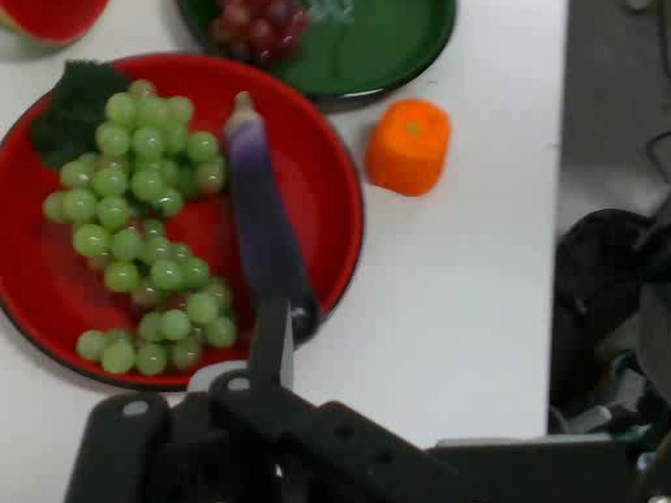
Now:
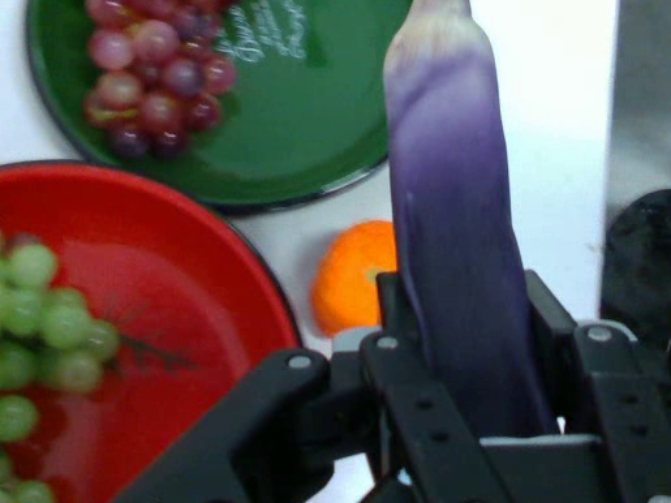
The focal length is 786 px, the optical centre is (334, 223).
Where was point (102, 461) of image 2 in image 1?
[215, 248]
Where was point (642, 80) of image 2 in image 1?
[591, 141]
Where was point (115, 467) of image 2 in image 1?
[224, 252]
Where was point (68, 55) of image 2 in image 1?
out of view
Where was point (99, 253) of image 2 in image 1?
[215, 122]
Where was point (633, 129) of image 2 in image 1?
[584, 178]
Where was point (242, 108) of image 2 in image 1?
[314, 43]
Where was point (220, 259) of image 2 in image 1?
[304, 120]
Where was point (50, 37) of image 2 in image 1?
out of view
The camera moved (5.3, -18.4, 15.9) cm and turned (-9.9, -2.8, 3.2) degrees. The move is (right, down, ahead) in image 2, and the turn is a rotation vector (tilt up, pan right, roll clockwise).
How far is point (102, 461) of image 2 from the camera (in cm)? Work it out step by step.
Same point in image 1: (215, 248)
Lens distortion: small
Without the rotation = (215, 248) rotated by (9.9, 2.8, -3.2) degrees = (251, 117)
Shift in y = 117 - 461 = -344 px
Pixels from centre = 117 - 223 = -106 px
Depth = (focal length * move down - pixels from centre * move ahead) / shift = (786 * (-18.4) - (-106) * 15.9) / (-344) = (-14462.4 - (-1685.4)) / (-344) = -12777 / (-344) = 37.1 cm
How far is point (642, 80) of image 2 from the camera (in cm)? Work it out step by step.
Same point in image 1: (591, 141)
Lens distortion: small
Without the rotation = (591, 141) rotated by (9.9, 2.8, -3.2) degrees = (635, -19)
Shift in y = -19 - 80 = -99 px
Pixels from centre = -19 - 223 = -242 px
Depth = (focal length * move down - pixels from centre * move ahead) / shift = (786 * (-18.4) - (-242) * 15.9) / (-99) = (-14462.4 - (-3847.8)) / (-99) = -10614.6 / (-99) = 107.2 cm
